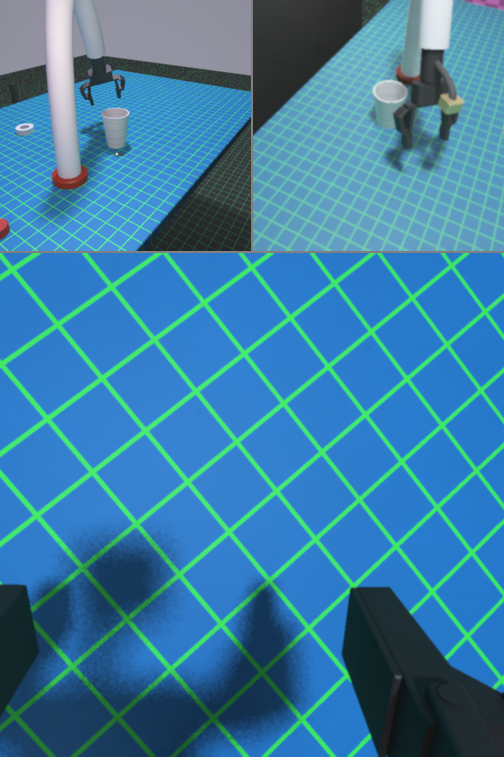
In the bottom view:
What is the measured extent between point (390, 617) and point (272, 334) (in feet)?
0.540

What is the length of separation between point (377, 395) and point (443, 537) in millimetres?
85

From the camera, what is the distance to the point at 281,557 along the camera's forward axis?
0.710ft

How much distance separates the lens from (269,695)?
0.212m

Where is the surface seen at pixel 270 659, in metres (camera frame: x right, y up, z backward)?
(0.009, -0.077, -0.213)

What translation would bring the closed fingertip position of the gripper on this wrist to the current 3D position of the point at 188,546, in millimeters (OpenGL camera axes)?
(-14, 12, -89)

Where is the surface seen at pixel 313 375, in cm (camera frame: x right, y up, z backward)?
(3.2, 6.7, -22.4)

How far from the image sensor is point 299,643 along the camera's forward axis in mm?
217

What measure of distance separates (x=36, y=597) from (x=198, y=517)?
0.272 feet

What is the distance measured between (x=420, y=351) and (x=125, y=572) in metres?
0.195

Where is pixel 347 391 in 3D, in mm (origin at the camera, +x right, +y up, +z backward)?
(50, 60, -228)

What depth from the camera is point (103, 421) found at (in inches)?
7.80

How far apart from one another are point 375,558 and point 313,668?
65mm

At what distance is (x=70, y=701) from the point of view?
19.0 cm

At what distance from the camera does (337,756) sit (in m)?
0.219

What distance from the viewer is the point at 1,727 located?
7.19 inches

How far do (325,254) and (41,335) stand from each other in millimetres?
151

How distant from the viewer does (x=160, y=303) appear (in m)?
0.207

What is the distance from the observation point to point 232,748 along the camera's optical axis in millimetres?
207
